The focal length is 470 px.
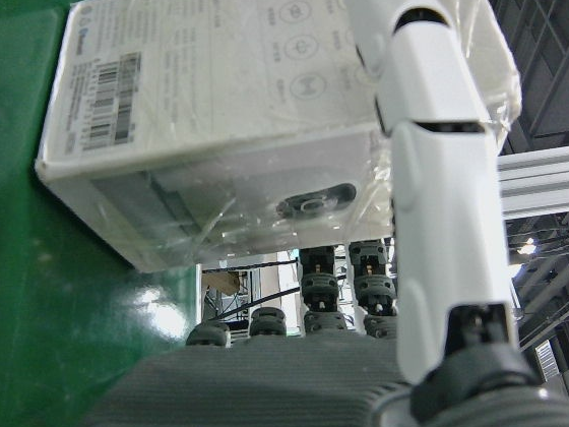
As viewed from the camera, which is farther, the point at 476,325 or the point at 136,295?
the point at 136,295

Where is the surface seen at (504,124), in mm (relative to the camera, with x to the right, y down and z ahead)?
(72, -29, 156)

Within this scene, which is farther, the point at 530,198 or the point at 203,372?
the point at 530,198

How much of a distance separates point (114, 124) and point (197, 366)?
0.093 metres

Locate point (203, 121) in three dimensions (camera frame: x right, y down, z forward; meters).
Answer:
(-0.027, -0.031, 0.158)

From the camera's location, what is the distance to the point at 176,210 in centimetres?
17.9

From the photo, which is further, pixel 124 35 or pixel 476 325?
pixel 124 35

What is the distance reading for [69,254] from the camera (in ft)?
0.542

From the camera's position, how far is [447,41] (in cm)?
9.0

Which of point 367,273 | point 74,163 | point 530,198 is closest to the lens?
point 74,163

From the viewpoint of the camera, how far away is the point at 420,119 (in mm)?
83

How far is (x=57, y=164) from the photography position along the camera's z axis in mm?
156

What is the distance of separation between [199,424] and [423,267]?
53 millimetres

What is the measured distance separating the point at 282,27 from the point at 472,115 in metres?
0.106

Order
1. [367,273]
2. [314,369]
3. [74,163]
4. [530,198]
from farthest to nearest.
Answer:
1. [530,198]
2. [367,273]
3. [74,163]
4. [314,369]

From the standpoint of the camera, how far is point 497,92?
150 millimetres

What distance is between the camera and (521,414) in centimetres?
7.6

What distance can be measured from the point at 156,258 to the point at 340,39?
0.120 m

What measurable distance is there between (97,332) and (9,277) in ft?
0.178

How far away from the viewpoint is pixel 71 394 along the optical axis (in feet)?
0.501

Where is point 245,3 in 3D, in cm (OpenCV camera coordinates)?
(-1.5, -8.1, 18.1)

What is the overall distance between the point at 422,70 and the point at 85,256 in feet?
0.466

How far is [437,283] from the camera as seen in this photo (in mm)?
77
